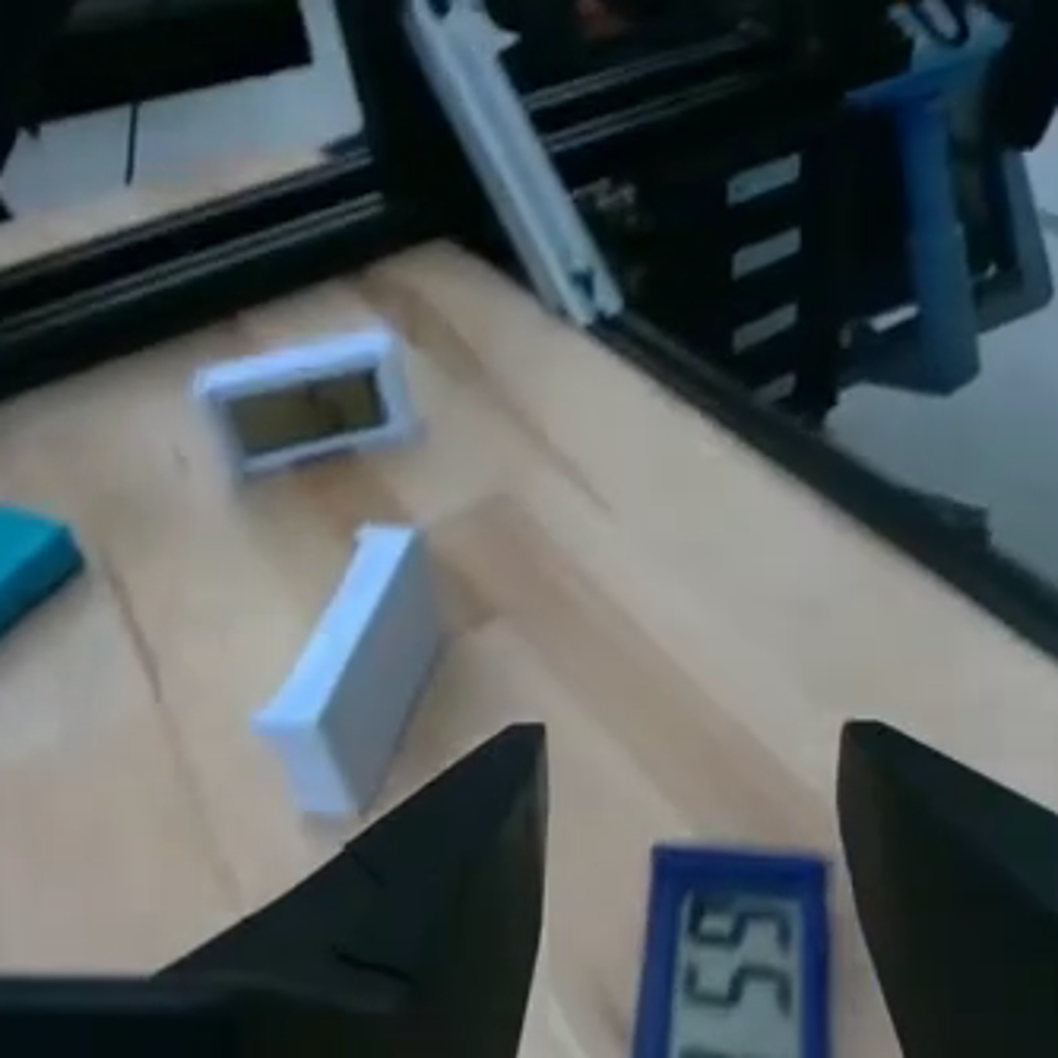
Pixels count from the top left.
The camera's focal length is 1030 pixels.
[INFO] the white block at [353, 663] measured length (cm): 6.3
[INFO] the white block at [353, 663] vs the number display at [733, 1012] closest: number display
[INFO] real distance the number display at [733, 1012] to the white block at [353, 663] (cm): 10.4
